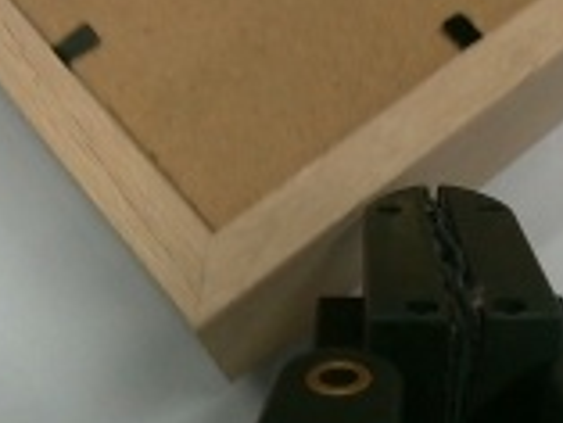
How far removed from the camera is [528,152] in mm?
130

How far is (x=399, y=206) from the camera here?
0.089 meters

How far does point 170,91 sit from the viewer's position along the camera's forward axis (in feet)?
0.372

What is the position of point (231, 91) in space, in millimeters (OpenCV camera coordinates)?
(-7, -17, 113)

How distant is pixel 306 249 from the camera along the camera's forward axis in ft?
0.292

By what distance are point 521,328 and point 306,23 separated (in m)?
0.064

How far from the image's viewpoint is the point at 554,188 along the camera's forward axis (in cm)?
12.6

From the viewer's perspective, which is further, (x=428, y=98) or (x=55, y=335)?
(x=55, y=335)

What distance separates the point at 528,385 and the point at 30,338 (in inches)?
3.29

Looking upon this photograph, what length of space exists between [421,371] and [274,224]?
2.7cm

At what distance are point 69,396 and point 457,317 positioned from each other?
0.070 m

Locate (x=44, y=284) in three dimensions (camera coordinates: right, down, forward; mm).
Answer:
(-38, 12, 131)

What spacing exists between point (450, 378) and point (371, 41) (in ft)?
0.193

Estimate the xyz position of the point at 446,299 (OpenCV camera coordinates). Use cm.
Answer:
(1.6, 0.9, 7.4)

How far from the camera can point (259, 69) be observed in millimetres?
114

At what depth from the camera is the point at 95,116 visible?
11.0 cm

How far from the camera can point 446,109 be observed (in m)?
0.095

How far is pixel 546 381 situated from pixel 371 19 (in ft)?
0.217

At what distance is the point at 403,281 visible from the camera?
0.076 m
